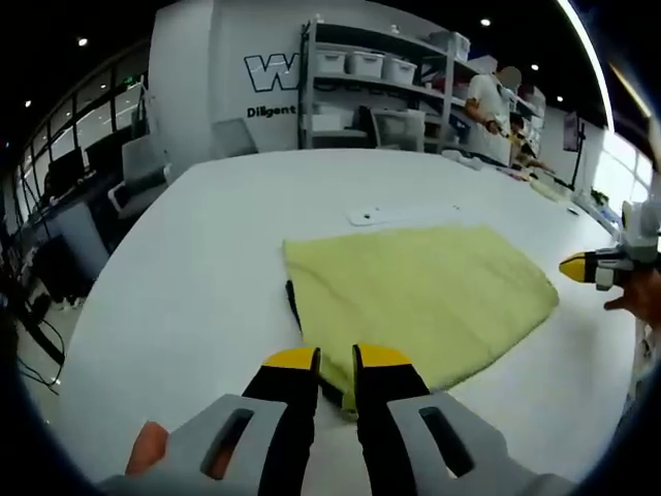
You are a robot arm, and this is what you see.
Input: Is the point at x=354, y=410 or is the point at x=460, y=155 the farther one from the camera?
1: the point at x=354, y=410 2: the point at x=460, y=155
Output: 2
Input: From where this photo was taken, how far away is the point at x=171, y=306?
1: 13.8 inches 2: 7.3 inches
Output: 2
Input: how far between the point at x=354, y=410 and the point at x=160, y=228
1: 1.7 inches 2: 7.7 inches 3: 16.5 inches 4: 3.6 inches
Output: 3
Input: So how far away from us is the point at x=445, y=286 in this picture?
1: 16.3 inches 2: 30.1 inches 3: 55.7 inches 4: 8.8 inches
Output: 4
